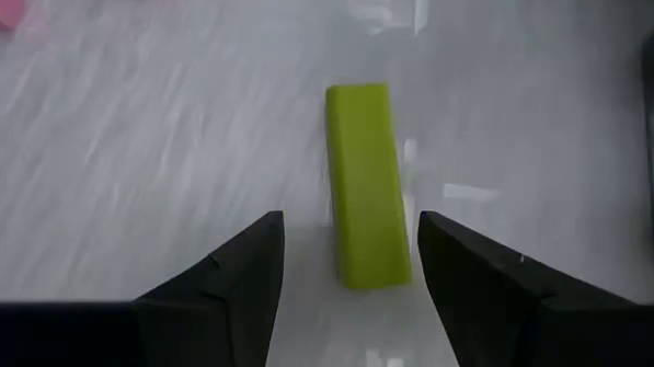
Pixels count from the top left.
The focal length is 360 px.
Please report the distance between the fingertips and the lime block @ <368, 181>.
approx. 32 mm
